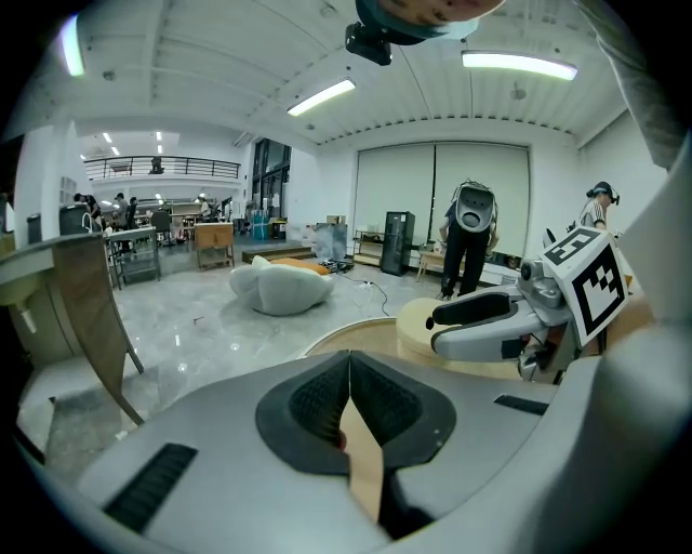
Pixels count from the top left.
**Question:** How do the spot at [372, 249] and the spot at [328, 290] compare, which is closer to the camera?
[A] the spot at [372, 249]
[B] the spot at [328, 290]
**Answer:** B

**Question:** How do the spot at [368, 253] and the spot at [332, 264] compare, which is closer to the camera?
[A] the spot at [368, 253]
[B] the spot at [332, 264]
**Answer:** B

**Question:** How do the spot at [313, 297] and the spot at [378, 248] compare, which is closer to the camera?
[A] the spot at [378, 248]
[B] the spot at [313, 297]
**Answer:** B

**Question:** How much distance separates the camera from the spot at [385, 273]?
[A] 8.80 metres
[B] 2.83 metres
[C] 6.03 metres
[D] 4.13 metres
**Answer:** B

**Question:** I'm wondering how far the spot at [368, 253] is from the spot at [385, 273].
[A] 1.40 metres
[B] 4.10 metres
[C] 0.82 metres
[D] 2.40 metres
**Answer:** C

